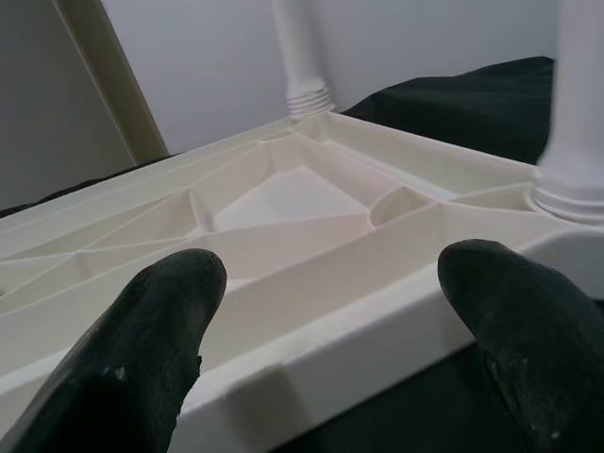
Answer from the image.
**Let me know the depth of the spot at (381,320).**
0.134 metres

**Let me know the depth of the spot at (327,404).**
0.140 metres

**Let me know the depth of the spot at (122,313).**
0.068 metres

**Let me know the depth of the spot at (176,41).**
0.502 metres

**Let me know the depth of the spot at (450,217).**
0.166 metres

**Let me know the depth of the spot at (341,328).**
0.134 metres

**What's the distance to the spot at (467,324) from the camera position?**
0.092 metres

